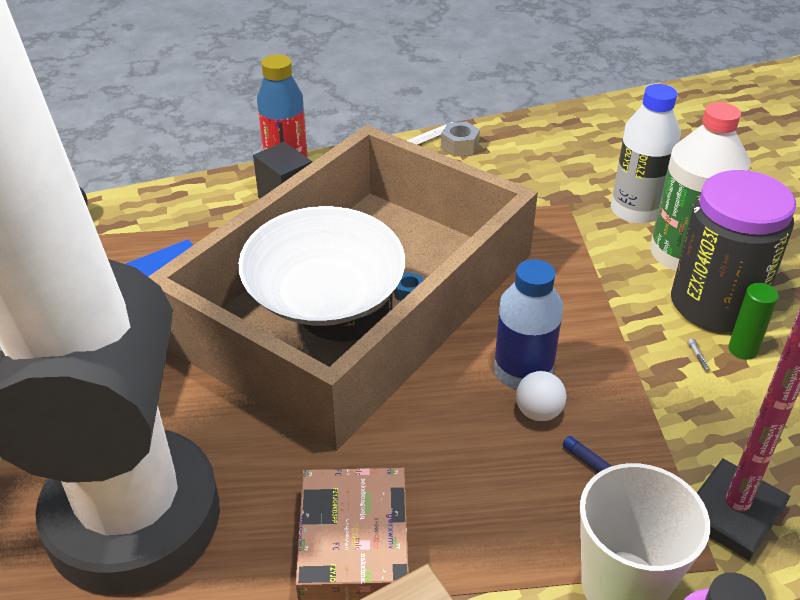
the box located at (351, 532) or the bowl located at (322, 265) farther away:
the bowl
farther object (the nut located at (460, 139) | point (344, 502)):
the nut located at (460, 139)
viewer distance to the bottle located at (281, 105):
93.4 centimeters
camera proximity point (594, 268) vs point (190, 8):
point (594, 268)
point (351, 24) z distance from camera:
269.5 centimeters
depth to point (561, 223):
93.9 centimeters
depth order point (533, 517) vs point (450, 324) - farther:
point (450, 324)
